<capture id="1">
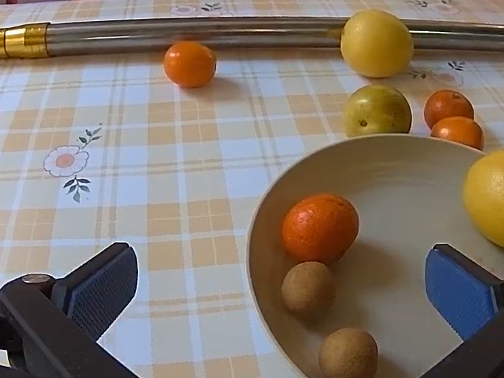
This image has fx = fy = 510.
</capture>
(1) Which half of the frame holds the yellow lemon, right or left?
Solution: right
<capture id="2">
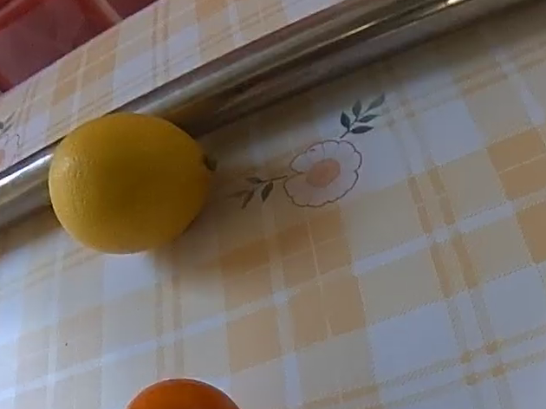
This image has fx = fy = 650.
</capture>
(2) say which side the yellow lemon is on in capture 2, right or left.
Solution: left
